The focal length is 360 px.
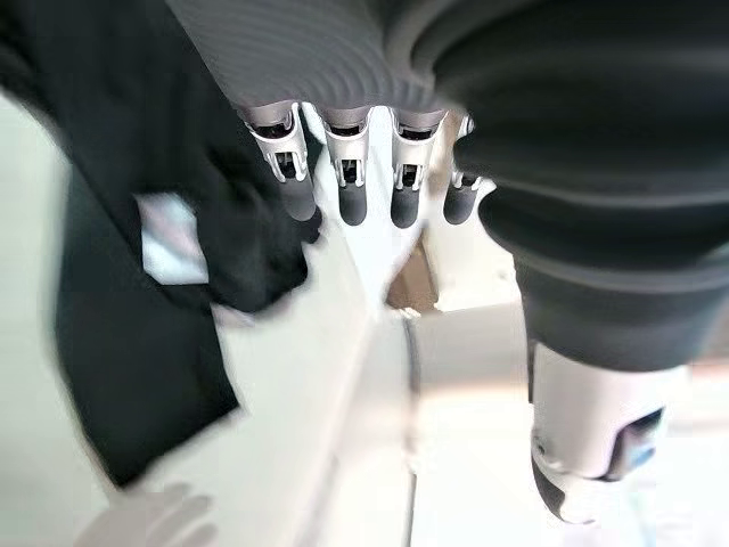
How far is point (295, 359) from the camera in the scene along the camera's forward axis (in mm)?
463

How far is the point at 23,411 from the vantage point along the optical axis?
8.92 inches

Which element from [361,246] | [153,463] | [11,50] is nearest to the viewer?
[11,50]

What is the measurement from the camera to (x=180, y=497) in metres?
0.312

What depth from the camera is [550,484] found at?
3.85 inches

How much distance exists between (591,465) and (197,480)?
341 mm

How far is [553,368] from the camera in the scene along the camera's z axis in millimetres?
82

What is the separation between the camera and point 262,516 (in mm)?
392

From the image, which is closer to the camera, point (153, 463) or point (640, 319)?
point (640, 319)

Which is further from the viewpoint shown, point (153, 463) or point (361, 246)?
point (361, 246)

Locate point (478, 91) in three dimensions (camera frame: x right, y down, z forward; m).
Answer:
(0.018, -0.033, 0.060)

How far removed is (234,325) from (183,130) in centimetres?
18.3

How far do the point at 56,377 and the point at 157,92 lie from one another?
225 millimetres

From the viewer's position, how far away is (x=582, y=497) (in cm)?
9.4

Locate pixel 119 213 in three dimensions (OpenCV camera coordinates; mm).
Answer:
(-195, -61, 278)

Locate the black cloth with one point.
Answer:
(137, 295)

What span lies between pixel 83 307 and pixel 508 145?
298 millimetres

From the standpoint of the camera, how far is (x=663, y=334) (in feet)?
0.210
